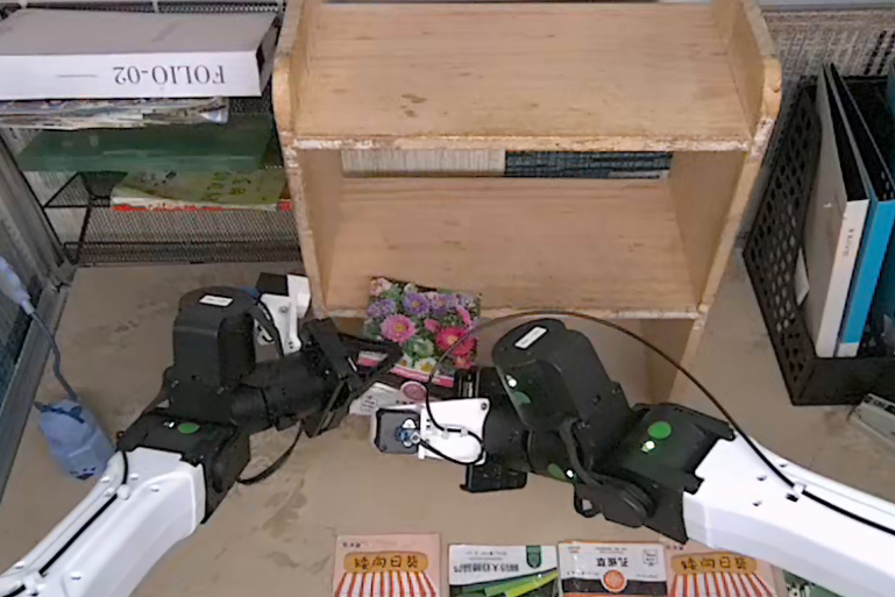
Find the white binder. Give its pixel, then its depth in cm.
(837, 231), 86.6 cm
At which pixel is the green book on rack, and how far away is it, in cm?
(157, 161), 95.3 cm
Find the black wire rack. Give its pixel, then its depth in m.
(200, 177), 1.039 m
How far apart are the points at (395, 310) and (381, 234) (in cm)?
12.2
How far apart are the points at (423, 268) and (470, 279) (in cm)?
5.1
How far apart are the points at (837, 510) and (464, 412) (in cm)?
28.4
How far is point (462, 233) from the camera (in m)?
0.950
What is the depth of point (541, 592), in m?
0.919
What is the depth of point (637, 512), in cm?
57.0
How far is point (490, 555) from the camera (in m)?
0.944
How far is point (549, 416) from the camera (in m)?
0.613
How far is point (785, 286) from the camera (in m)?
1.089
